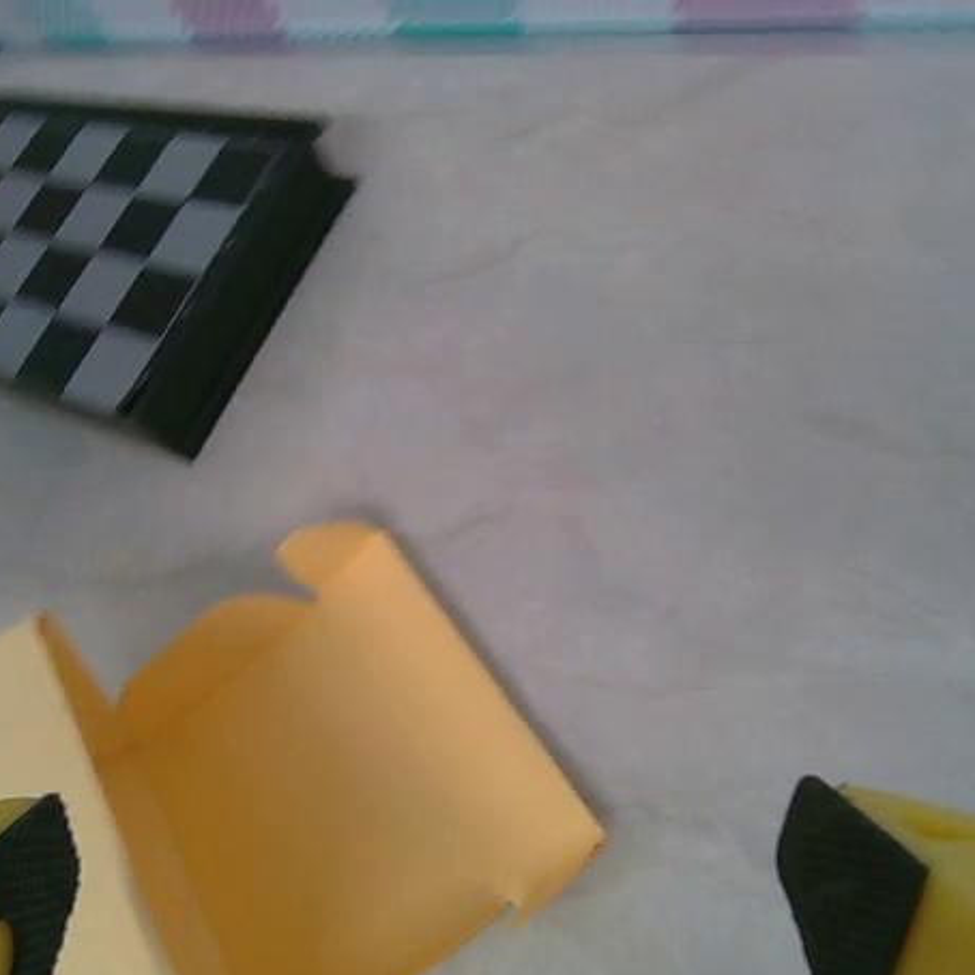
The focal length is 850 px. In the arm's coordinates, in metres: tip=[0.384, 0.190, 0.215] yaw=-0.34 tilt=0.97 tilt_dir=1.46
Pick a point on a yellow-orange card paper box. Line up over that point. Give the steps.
Yellow-orange card paper box: at (323, 795)
Spot straight below the gripper: (632, 911)
Error right in the image ~ -0.111 m
Error up in the image ~ 0.043 m
Image right, in the arm's axes = (cos(yaw), sin(yaw)) = (cos(-0.34), sin(-0.34)) = (0.943, -0.333)
Image up, in the arm's axes = (-sin(yaw), cos(yaw)) = (0.333, 0.943)
Move = error right * image right + error up * image up = -0.111 * (0.943, -0.333) + 0.043 * (0.333, 0.943) = (-0.090, 0.078) m
New position = tip + move = (0.384, 0.190) + (-0.090, 0.078) = (0.294, 0.268) m
Length of the move = sqrt((-0.090)**2 + 0.078**2) = 0.119 m
Lined up already (within 0.02 m)? 0.119 >= 0.02, so no
